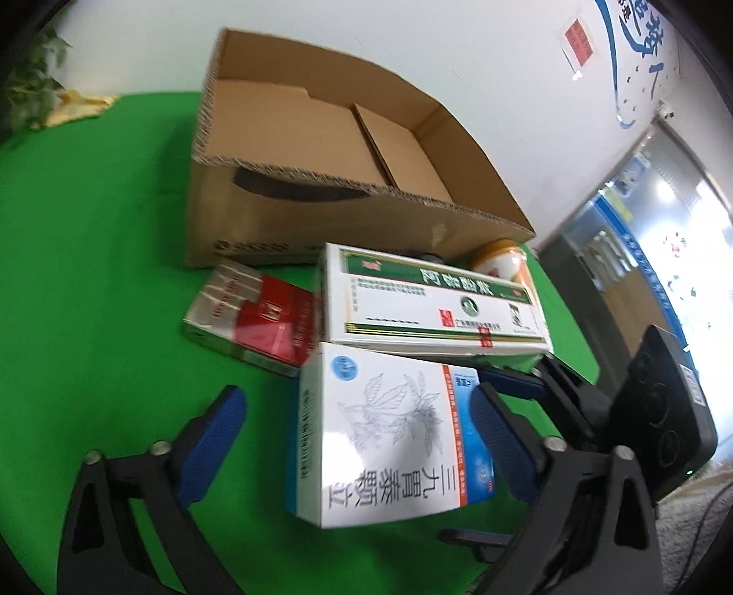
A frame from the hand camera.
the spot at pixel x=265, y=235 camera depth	18.9 centimeters
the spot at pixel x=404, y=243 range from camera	26.5 centimeters
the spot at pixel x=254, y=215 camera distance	16.6 centimeters
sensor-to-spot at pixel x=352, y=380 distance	12.8 centimeters
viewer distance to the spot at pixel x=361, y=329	14.9 centimeters
